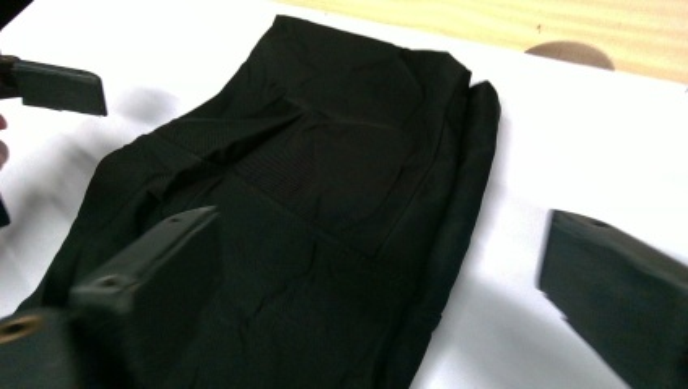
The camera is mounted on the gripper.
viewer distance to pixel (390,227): 14 cm
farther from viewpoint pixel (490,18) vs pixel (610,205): pixel (490,18)
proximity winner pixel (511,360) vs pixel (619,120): pixel (511,360)
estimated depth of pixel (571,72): 16 cm
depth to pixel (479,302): 13 cm
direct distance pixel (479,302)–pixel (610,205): 6 cm
